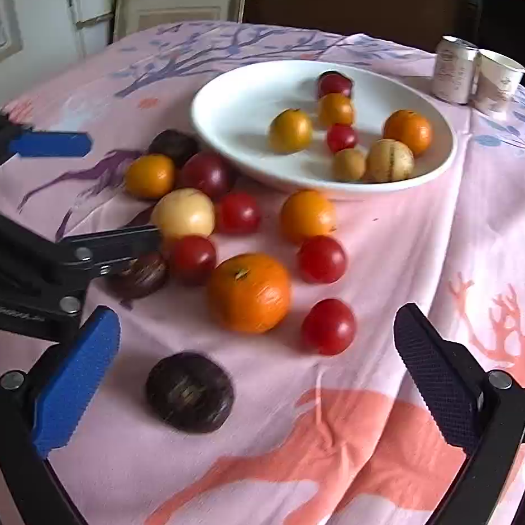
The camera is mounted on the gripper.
**Question:** A vertical partition drawn in the image halfway between the paper cup at (499, 76) and the large orange at (248, 290) splits the picture in two. Which part holds the paper cup at (499, 76): left or right?
**Answer:** right

**Question:** If a depth image from this camera shows near things brighter, would the large orange at (248, 290) appear darker than the can at (452, 74)?
**Answer:** no

**Question:** Using only one horizontal arrow key, which one, left or right, walks a crosshair from the large orange at (248, 290) onto the paper cup at (499, 76)?
**Answer:** right

**Question:** Suppose the can at (452, 74) is centered in the frame; which way should the camera turn to center the pale yellow fruit at (182, 212) instead, right or left?
**Answer:** left

